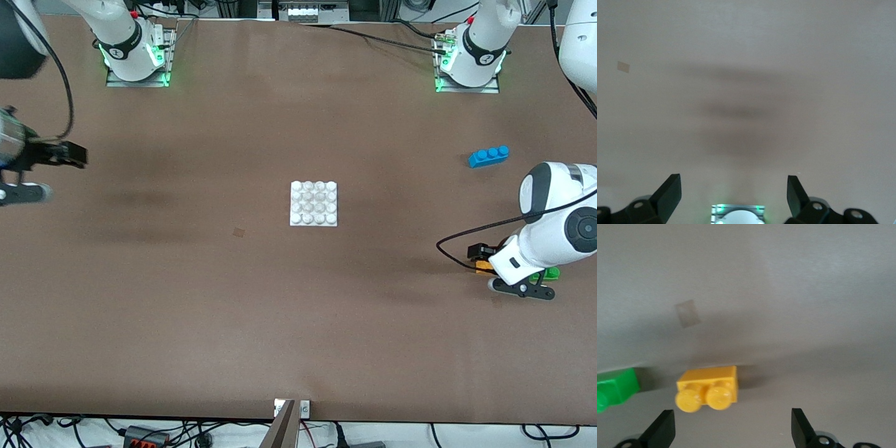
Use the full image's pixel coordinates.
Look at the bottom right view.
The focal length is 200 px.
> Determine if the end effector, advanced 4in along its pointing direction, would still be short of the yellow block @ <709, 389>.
No.
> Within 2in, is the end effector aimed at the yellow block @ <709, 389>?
Yes.
